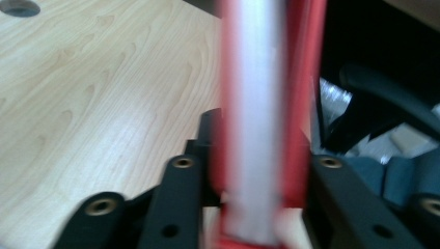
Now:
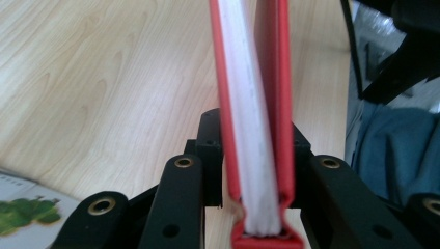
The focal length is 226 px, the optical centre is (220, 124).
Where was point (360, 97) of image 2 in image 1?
[322, 145]
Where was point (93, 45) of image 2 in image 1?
[64, 76]
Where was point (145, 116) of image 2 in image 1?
[112, 151]
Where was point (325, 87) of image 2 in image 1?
hidden
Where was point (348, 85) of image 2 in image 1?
[310, 134]
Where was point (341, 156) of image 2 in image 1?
hidden
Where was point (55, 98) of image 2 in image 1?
[6, 125]
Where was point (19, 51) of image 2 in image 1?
out of view
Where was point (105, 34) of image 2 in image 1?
[78, 67]
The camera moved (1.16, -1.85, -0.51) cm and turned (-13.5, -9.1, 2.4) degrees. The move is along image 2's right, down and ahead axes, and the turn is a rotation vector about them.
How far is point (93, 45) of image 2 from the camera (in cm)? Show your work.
Same point in image 1: (64, 76)
Lens distortion: small
Corrected for the turn = (64, 76) rotated by (13.5, 9.1, -2.4) degrees = (100, 30)
Disparity in y = 30 - 45 = -15 px
Pixels from centre = 30 - 124 = -94 px
Depth = (focal length × move down - pixels from centre × move ahead) / disparity = (226 × (-1.85) - (-94) × (-0.51)) / (-15) = (-418.1 - 47.94) / (-15) = -466.04 / (-15) = 31.1 cm
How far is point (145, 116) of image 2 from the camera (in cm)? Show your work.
Same point in image 1: (112, 151)
Lens distortion: small
Corrected for the turn = (112, 151) rotated by (13.5, 9.1, -2.4) degrees = (154, 101)
Disparity in y = 101 - 116 = -15 px
Pixels from centre = 101 - 124 = -23 px
Depth = (focal length × move down - pixels from centre × move ahead) / disparity = (226 × (-1.85) - (-23) × (-0.51)) / (-15) = (-418.1 - 11.73) / (-15) = -429.83 / (-15) = 28.7 cm
